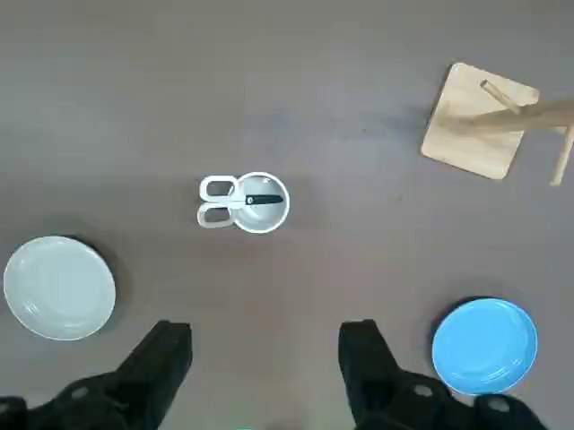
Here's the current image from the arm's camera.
* **the surface at [221, 149] camera depth:** 60 centimetres
* **the surface at [491, 283] camera depth:** 65 centimetres
* **the surface at [25, 104] camera depth:** 59 centimetres
